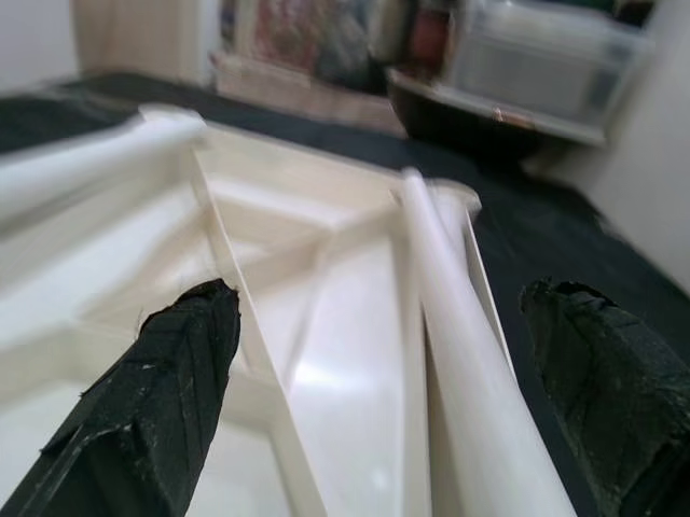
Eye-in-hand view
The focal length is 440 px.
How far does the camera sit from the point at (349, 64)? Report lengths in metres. 1.117
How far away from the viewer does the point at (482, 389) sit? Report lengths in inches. 7.6
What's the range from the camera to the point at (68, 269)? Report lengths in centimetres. 27.5
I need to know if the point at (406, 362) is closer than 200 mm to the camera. no
